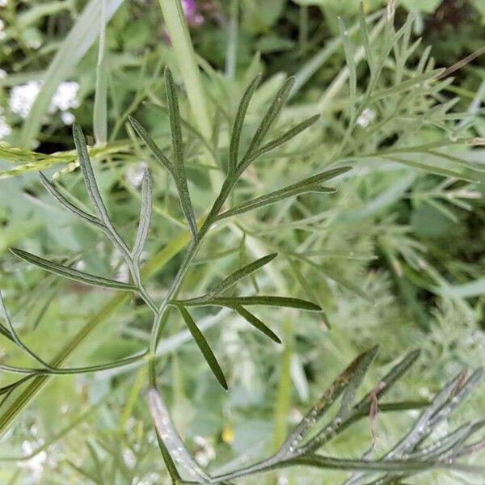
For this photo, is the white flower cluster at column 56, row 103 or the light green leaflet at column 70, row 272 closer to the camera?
the light green leaflet
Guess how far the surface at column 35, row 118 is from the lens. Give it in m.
roughly 0.231 meters
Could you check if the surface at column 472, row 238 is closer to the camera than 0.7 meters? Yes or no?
yes
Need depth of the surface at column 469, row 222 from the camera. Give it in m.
roughly 0.367 meters
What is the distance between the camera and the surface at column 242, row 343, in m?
roughly 0.347 meters
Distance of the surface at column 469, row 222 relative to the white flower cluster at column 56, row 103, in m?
roughly 0.161 meters
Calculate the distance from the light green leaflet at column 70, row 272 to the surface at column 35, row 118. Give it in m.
roughly 0.085 meters
